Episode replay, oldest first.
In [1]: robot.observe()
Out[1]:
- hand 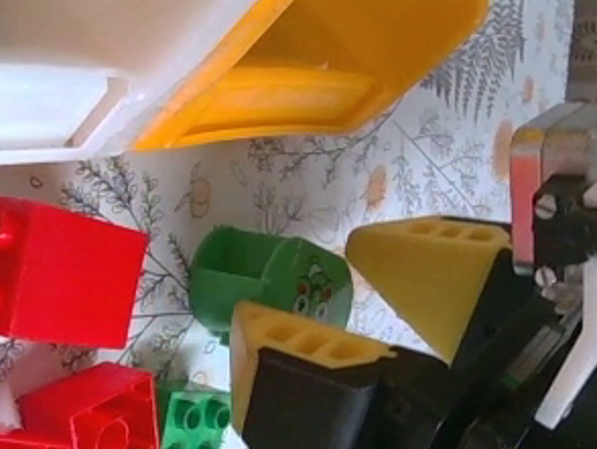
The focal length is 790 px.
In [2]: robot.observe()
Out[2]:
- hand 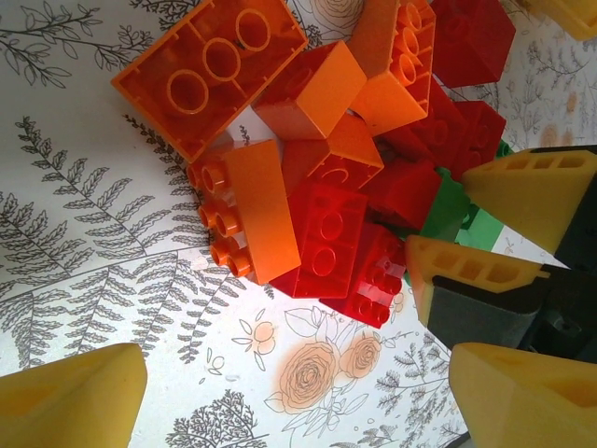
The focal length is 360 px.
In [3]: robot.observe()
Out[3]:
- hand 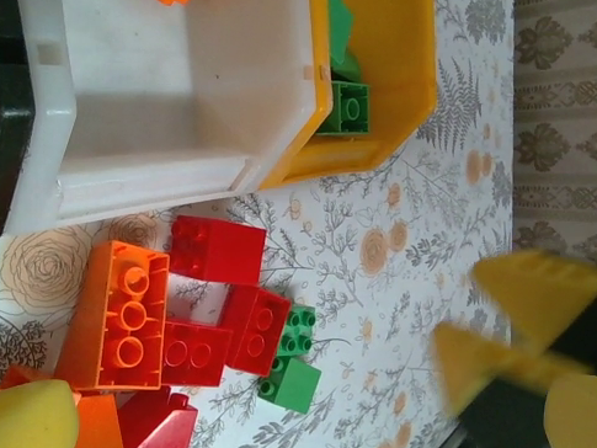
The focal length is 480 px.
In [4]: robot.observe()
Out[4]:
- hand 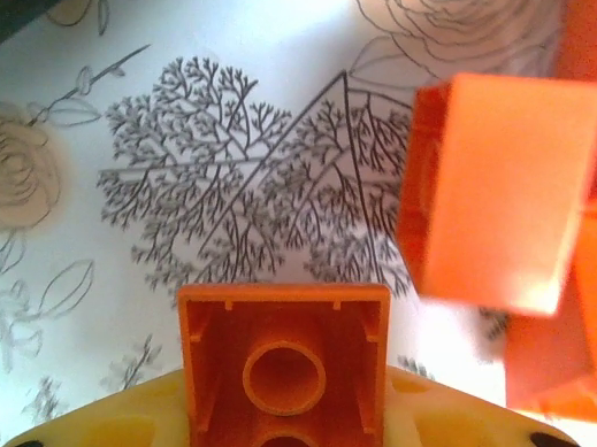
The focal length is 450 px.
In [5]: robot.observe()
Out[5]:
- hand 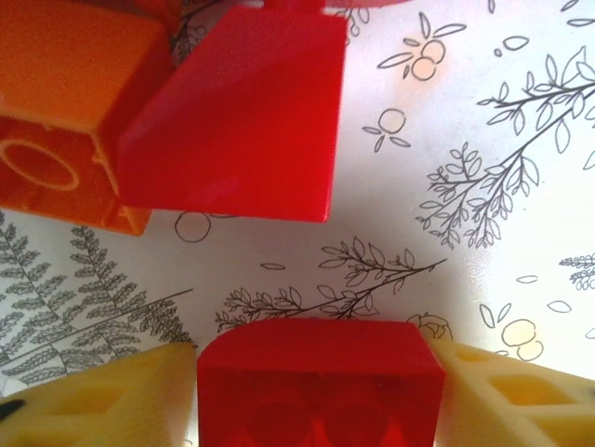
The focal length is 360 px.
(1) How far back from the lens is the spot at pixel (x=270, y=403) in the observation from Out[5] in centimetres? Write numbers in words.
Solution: Seven centimetres.
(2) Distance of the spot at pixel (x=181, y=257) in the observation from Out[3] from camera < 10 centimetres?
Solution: No.
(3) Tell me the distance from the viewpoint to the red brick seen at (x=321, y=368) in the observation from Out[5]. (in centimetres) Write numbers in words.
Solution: Seven centimetres.
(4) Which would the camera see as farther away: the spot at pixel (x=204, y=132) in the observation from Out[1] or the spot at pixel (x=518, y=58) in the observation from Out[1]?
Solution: The spot at pixel (x=518, y=58) in the observation from Out[1].
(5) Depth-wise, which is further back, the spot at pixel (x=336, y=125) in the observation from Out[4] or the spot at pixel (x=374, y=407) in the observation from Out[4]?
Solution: The spot at pixel (x=336, y=125) in the observation from Out[4].
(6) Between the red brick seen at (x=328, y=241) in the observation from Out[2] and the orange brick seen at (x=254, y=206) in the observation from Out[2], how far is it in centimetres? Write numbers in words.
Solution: Five centimetres.
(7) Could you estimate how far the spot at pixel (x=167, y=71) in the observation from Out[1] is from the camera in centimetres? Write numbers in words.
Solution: Eighteen centimetres.
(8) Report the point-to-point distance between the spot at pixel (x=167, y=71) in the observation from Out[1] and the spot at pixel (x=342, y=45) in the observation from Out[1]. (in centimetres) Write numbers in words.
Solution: Twelve centimetres.
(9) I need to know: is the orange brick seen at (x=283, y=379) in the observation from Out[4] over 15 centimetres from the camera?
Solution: No.
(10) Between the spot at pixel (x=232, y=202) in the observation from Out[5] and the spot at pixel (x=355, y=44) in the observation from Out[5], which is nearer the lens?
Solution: The spot at pixel (x=232, y=202) in the observation from Out[5].
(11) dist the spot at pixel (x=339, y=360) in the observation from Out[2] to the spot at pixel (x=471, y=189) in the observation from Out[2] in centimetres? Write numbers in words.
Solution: Twelve centimetres.
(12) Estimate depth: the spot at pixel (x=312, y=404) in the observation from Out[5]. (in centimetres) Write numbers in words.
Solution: Seven centimetres.
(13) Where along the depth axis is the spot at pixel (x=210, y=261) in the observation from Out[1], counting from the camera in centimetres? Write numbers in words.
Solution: Twenty-eight centimetres.
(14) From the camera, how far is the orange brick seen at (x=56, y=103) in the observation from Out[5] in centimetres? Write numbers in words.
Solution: Five centimetres.
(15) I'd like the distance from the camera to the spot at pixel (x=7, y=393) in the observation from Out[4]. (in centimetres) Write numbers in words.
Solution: Twelve centimetres.
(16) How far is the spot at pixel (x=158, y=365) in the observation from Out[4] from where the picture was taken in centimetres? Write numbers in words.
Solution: Eleven centimetres.
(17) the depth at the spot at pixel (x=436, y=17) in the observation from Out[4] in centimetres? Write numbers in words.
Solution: Nine centimetres.
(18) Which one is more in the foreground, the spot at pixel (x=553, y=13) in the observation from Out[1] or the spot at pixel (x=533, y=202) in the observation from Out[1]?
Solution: The spot at pixel (x=533, y=202) in the observation from Out[1].
